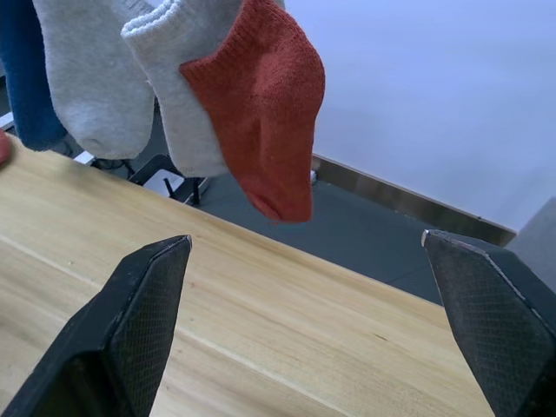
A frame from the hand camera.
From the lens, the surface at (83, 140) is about 307 millimeters away.
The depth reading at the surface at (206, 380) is 235 millimeters.
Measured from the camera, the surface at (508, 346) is 67 millimeters away.
